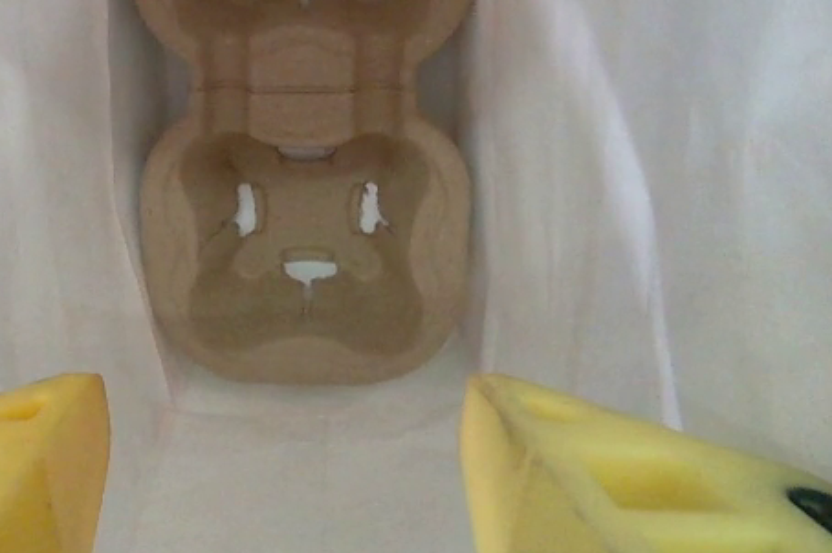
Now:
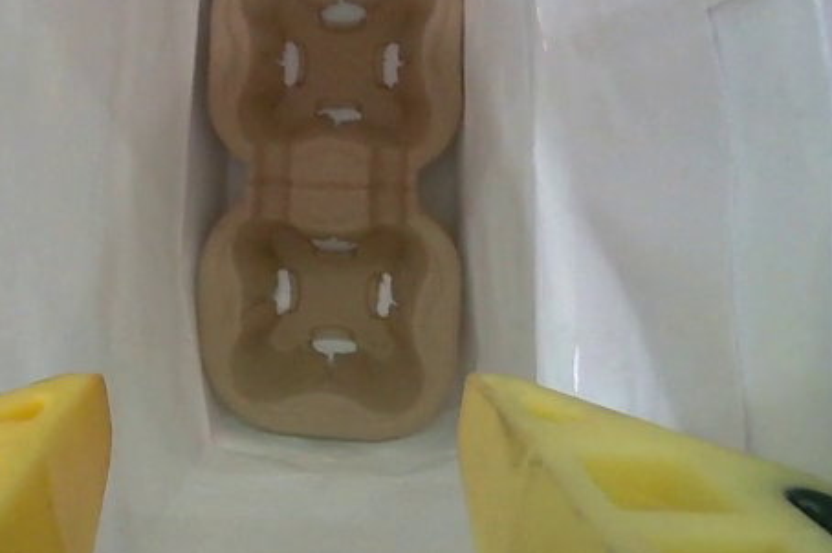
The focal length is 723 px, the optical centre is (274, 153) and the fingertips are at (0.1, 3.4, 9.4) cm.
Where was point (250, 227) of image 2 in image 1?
[200, 146]
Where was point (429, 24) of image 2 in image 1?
out of view
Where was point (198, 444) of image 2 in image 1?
[159, 411]
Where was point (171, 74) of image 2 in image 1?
out of view
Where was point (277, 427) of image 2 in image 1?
[249, 377]
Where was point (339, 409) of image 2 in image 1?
[323, 354]
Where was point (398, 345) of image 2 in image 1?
[388, 268]
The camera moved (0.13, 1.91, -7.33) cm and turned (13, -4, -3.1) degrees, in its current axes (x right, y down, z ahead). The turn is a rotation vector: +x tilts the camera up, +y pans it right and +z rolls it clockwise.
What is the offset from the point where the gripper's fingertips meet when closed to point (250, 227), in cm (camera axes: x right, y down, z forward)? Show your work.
Same point in image 1: (200, 146)
Lens distortion: small
With the camera's turn undone = (200, 146) rotated by (-13, 4, 3.1) degrees = (246, 309)
Shift in y = 309 − 227 = 82 px
Pixels from centre = 309 − 153 = 156 px
Depth = (focal length × move down − pixels from centre × move ahead) / shift = (723 × 1.91 − 156 × (-7.33)) / 82 = (1380.93 − (-1143.48)) / 82 = 2524.41 / 82 = 30.8 cm
Right of the camera = (x − centre x) × depth / focal length = (250 − 274) × 30.8 / 723 = -1.0 cm
Down from the camera = (y − centre y) × depth / focal length = (227 − 153) × 30.8 / 723 = 3.2 cm
Offset = (right, down, depth) − fingertips = (-1.0, 3.2, 30.8) − (0.1, 3.4, 9.4) = (-1.1, -0.2, 21.4) cm
Between the fingers? no
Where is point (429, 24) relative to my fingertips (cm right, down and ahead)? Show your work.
Same point in image 1: out of view, so can't triangulate
Depth by eye ≈ 29.6 cm
Right of the camera = (x − centre x) × depth / focal length = (429 − 274) × 29.6 / 723 = 6.3 cm
Down from the camera = (y − centre y) × depth / focal length = (24 − 153) × 29.6 / 723 = -5.3 cm
Offset = (right, down, depth) − fingertips = (6.3, -5.3, 29.6) − (0.1, 3.4, 9.4) = (6.2, -8.7, 20.2) cm
Between the fingers? no
